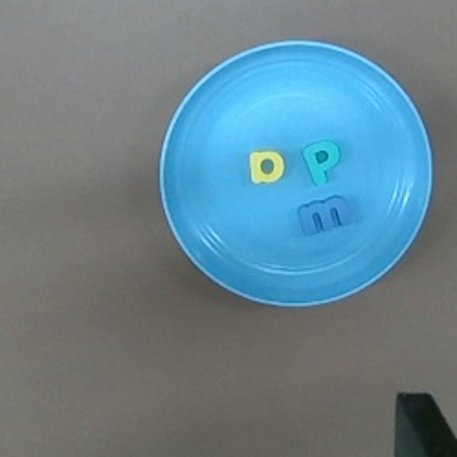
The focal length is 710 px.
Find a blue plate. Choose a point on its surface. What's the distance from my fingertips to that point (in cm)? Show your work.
Where the fingertips would meet: pixel (188, 408), depth ≈ 16.4 cm
Blue plate: pixel (294, 177), depth ≈ 53.4 cm
Ahead = object depth - fingertip depth = 53.4 - 16.4 = 37.0 cm
Right of the fingertips ≈ 5.6 cm
Down from the fingertips ≈ -3.4 cm
Distance = √(ahead² + right² + down²) = √(37.0² + 5.6² + (-3.4)²) = 37.6 cm
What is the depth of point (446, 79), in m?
0.529
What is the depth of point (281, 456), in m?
0.577
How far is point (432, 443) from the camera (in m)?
0.126
